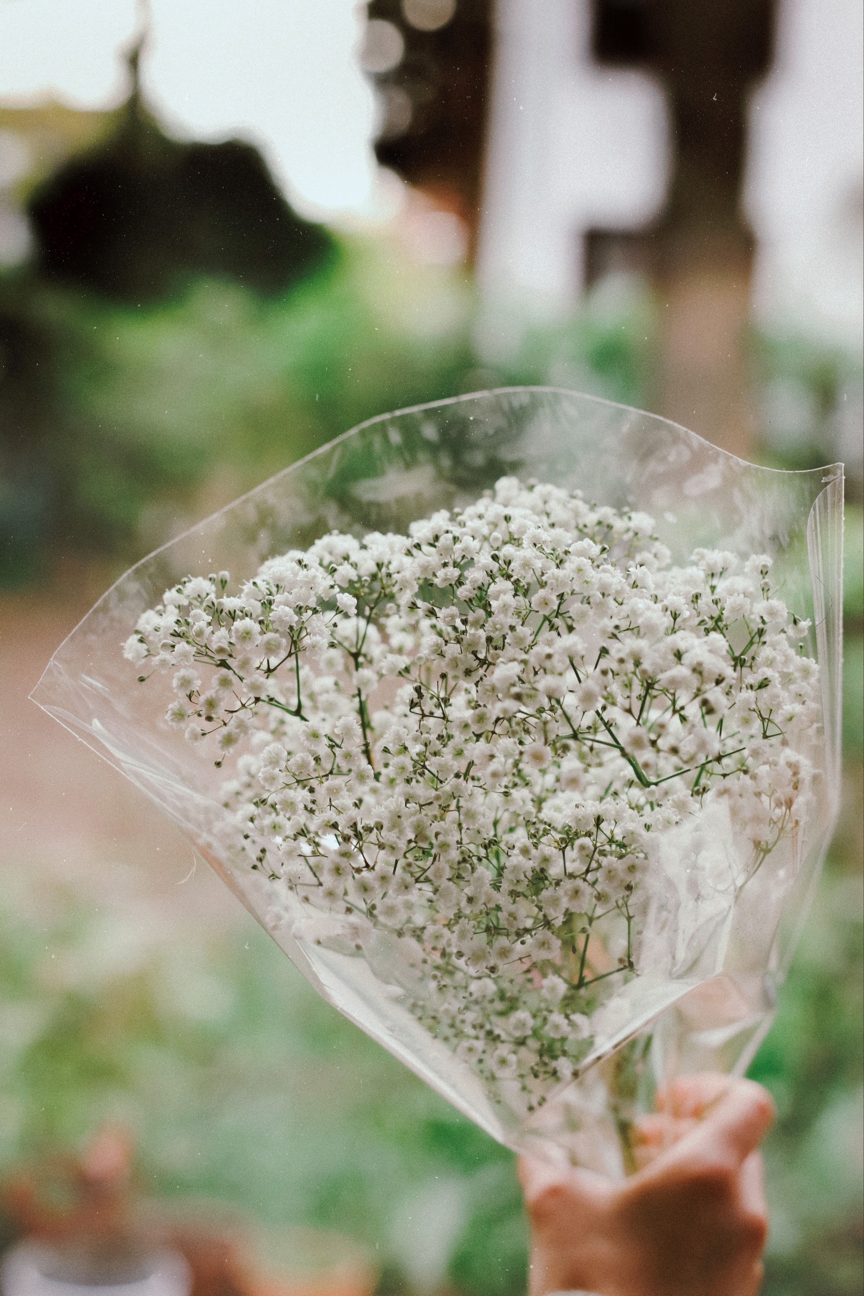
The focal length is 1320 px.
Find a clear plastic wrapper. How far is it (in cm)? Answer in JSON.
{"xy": [557, 765], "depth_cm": 56.6}
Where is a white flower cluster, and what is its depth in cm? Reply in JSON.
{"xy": [492, 743], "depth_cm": 53.7}
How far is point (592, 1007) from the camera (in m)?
0.567
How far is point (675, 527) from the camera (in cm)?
61.8
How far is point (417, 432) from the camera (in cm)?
64.4
